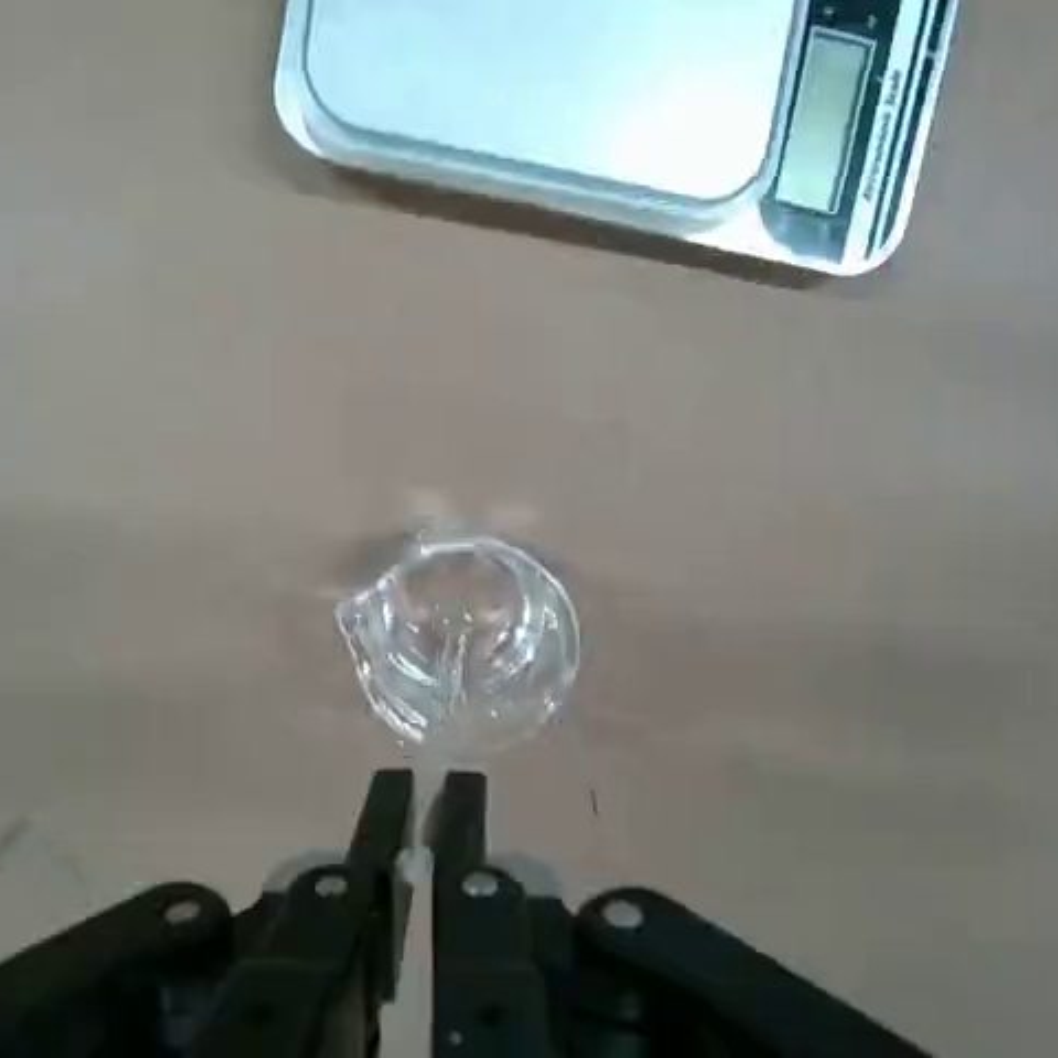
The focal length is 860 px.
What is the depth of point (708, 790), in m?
0.313
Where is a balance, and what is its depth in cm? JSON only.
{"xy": [563, 87], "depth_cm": 24.8}
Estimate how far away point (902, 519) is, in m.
0.307
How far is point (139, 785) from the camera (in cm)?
29.5
